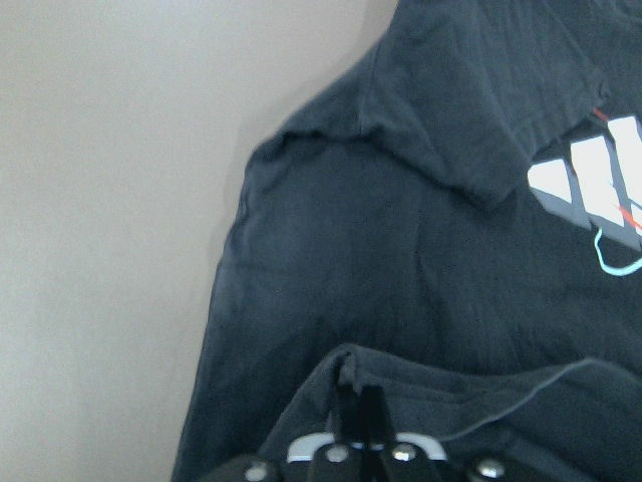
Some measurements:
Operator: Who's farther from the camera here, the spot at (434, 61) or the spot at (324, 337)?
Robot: the spot at (434, 61)
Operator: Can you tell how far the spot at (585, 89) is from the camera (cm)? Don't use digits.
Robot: thirty-five centimetres
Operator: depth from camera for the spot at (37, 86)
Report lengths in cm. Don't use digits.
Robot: twenty-four centimetres
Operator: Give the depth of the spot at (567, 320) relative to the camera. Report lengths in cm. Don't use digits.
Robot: thirty centimetres
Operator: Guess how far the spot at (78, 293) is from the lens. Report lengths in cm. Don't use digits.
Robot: twenty-three centimetres
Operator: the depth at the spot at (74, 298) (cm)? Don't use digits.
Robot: twenty-three centimetres
